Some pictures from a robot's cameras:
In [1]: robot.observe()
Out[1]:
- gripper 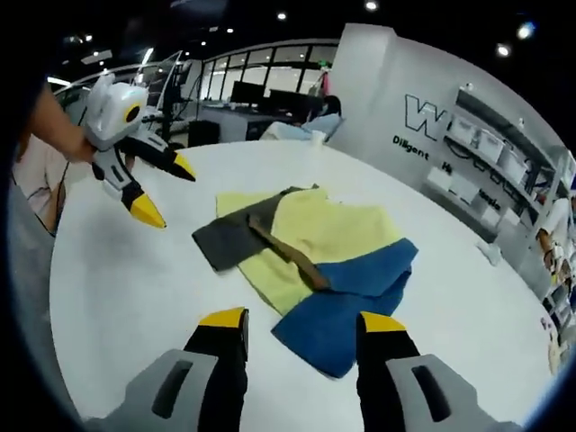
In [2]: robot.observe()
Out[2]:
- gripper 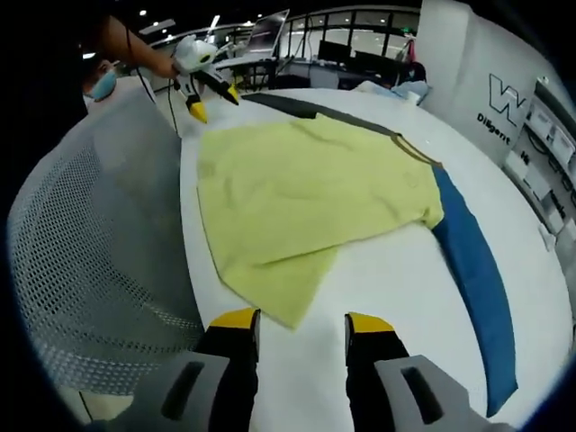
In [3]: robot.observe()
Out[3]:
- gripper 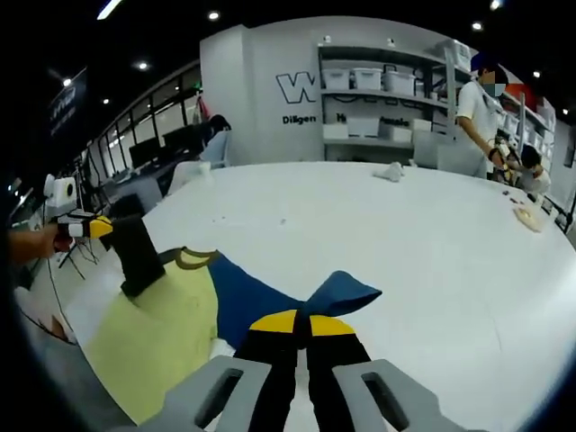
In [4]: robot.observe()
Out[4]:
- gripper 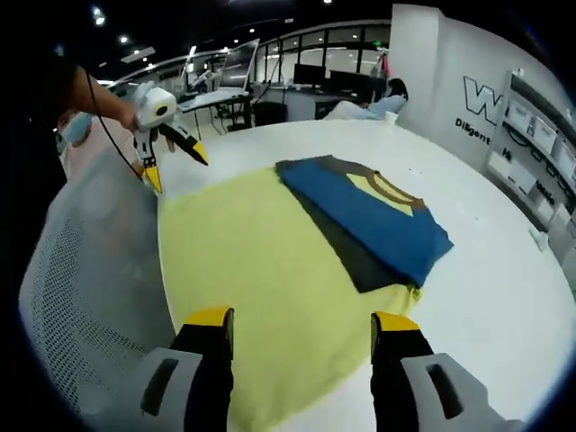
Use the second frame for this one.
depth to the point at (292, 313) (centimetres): 13
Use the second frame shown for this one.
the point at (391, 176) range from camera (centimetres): 25
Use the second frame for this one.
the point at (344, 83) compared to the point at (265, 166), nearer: point at (265, 166)
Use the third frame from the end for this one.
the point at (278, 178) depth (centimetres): 23
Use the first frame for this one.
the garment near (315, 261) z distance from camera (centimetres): 25
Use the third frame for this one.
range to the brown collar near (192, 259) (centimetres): 41
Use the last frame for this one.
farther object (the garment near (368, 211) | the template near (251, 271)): garment
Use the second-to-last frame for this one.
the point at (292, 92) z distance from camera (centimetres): 211
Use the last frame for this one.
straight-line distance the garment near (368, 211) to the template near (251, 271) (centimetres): 20
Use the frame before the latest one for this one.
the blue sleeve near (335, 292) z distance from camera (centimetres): 14
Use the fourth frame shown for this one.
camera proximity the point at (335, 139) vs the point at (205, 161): point at (205, 161)
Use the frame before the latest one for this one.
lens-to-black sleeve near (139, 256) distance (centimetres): 27
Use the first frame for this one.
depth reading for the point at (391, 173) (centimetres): 227
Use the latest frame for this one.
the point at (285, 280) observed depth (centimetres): 21
